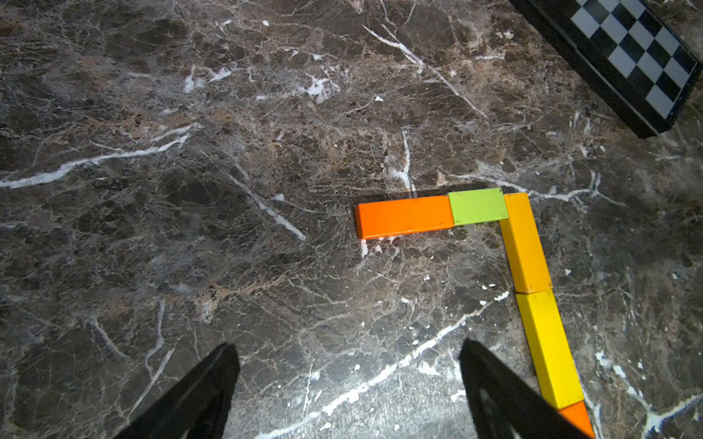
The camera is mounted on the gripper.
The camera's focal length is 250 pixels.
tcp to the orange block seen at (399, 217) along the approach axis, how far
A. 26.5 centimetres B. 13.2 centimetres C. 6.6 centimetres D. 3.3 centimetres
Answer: B
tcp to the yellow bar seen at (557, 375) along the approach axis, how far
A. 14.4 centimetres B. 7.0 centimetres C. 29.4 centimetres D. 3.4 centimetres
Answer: B
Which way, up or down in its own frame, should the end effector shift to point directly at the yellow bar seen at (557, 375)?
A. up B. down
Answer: B
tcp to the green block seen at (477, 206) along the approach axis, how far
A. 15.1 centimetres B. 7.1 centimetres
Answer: A
